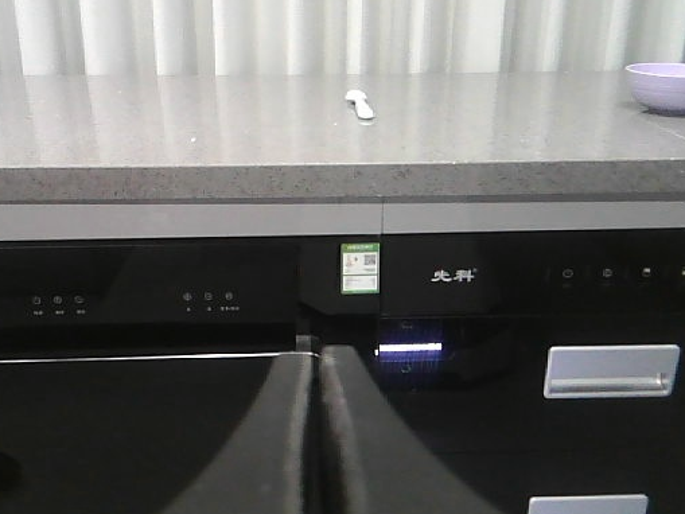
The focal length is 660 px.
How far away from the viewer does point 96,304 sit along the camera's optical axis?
0.782 metres

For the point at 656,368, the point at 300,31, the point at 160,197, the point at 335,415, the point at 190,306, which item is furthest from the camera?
the point at 300,31

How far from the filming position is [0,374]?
79.7 cm

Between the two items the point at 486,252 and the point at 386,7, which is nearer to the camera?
the point at 486,252

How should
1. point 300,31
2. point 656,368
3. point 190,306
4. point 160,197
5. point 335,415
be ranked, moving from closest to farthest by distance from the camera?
point 335,415, point 160,197, point 190,306, point 656,368, point 300,31

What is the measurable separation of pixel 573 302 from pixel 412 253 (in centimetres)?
21.0

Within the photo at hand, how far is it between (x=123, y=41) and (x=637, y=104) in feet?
3.105

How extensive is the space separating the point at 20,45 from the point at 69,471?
33.39 inches

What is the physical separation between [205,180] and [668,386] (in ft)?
2.095

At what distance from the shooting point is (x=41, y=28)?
1275mm

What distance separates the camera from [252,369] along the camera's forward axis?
2.698 feet

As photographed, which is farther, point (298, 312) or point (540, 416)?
point (540, 416)

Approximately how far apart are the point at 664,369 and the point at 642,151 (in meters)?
0.289

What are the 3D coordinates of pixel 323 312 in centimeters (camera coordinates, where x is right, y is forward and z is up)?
(-2.3, 81.3, -6.8)

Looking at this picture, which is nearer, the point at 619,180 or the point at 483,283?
the point at 619,180

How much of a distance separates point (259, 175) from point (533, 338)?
0.397 m

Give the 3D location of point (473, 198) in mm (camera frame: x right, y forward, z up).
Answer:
(147, 759, 66)

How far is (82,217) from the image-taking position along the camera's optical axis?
73.7 centimetres

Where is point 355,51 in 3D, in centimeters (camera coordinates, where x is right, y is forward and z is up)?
(2.7, 130.0, 40.3)

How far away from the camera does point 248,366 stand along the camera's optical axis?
819 mm

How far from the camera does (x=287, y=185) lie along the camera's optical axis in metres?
0.735

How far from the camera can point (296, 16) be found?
4.171 feet

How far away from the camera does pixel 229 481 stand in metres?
0.077
